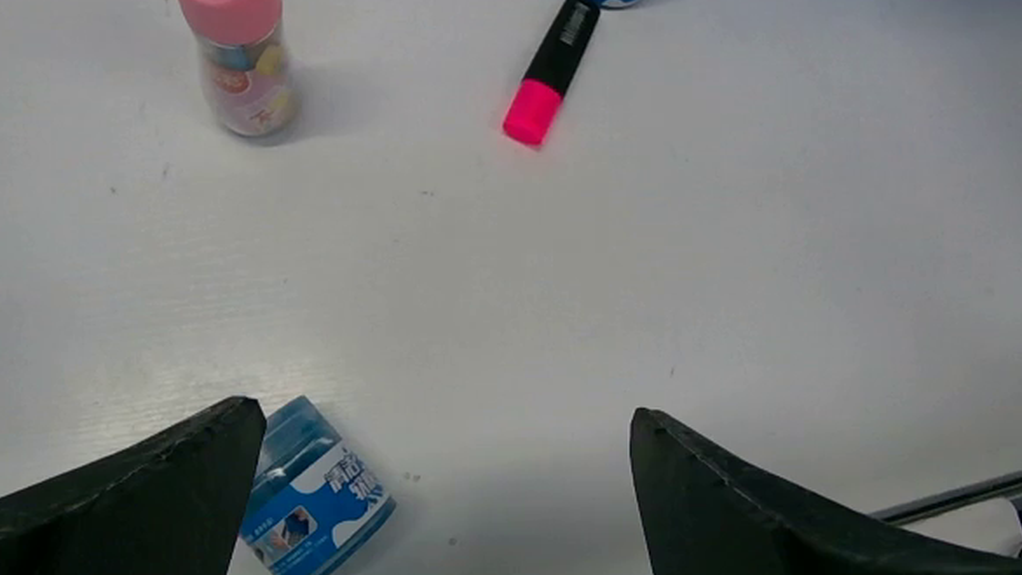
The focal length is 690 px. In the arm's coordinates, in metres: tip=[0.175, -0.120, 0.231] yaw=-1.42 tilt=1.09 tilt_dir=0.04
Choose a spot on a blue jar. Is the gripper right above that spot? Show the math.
Blue jar: pixel (313, 520)
Where the gripper would land: (371, 453)
Gap right in the image ≈ -0.028 m
Gap up in the image ≈ -0.031 m
Image right, in the arm's axes = (cos(yaw), sin(yaw)) = (cos(-1.42), sin(-1.42)) = (0.150, -0.989)
Image up, in the arm's axes = (-sin(yaw), cos(yaw)) = (0.989, 0.150)
Move = gap right × image right + gap up × image up = -0.028 × (0.150, -0.989) + (-0.031) × (0.989, 0.150) = (-0.035, 0.023) m
Target = tip + move = (0.175, -0.120) + (-0.035, 0.023) = (0.140, -0.097) m
Distance to move = √((-0.035)² + 0.023²) = 0.042 m
Lined up (within 0.02 m)? 0.042 ≥ 0.02, so no
